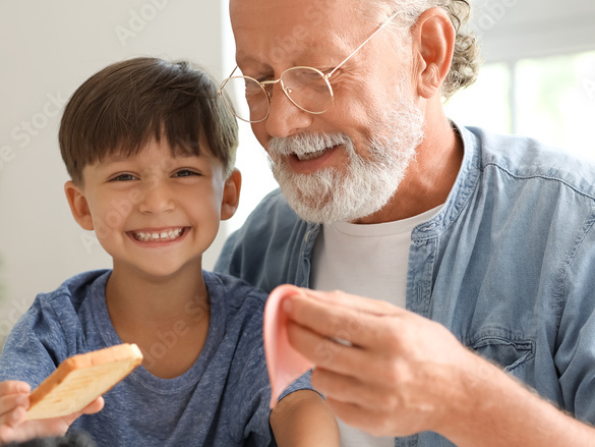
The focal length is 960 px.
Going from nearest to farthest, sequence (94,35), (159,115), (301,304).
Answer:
1. (301,304)
2. (159,115)
3. (94,35)

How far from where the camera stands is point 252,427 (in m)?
1.51

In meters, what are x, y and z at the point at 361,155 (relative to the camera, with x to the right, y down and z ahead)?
(0.11, -0.12, 1.62)

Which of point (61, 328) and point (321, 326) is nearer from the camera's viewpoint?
point (321, 326)

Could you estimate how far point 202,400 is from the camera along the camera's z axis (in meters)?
1.55

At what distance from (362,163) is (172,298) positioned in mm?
405

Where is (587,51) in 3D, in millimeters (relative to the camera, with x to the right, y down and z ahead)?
(783, -466, 2636)

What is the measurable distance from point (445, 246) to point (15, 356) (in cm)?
73

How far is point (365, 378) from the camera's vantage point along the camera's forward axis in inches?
44.5

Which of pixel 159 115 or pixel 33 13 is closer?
pixel 159 115

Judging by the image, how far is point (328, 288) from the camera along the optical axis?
1.80 meters

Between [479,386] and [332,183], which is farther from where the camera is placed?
[332,183]

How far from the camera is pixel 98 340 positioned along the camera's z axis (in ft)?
5.27

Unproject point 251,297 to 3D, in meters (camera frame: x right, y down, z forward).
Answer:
(-0.08, 0.13, 1.70)

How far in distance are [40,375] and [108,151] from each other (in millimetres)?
382

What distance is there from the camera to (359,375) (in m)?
1.13

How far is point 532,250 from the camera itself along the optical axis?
159 cm

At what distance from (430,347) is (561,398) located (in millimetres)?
483

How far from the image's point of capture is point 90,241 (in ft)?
10.1

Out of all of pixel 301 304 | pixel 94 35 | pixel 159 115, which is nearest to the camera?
pixel 301 304

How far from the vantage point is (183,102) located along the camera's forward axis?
1611mm

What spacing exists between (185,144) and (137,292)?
0.28 meters

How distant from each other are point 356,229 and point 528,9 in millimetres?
1245
